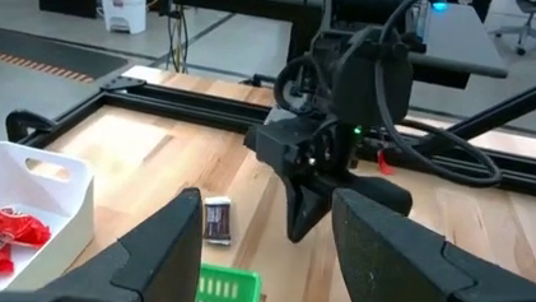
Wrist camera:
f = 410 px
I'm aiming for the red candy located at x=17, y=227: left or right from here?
For the red candy located at x=17, y=227, it's left.
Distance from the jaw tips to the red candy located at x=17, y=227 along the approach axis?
25.3 cm in the pointing direction.
